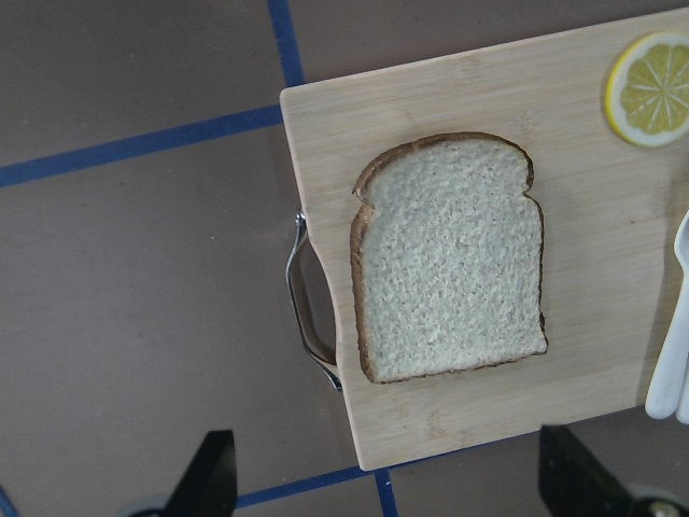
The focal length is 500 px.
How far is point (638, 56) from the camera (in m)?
0.260
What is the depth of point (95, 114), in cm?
25.3
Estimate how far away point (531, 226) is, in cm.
26.7
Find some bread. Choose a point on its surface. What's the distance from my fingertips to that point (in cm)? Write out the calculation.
Where the fingertips would meet: pixel (383, 438), depth ≈ 16.0 cm
Bread: pixel (446, 245), depth ≈ 26.8 cm
Ahead = object depth - fingertip depth = 26.8 - 16.0 = 10.8 cm
Right of the fingertips ≈ 4.1 cm
Down from the fingertips ≈ -6.5 cm
Distance = √(ahead² + right² + down²) = √(10.8² + 4.1² + (-6.5)²) = 13.3 cm
